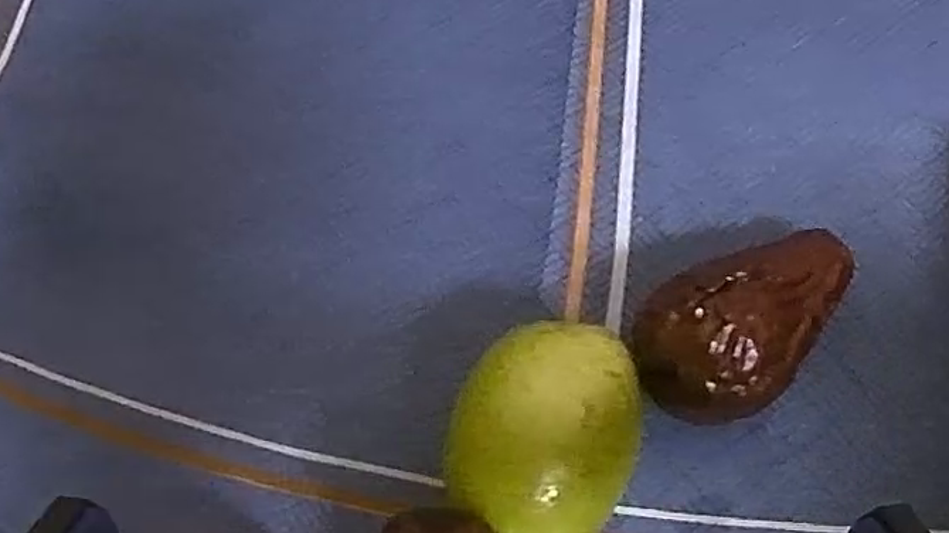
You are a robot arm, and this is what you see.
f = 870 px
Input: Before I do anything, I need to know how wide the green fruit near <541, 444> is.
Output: ~4.1 centimetres
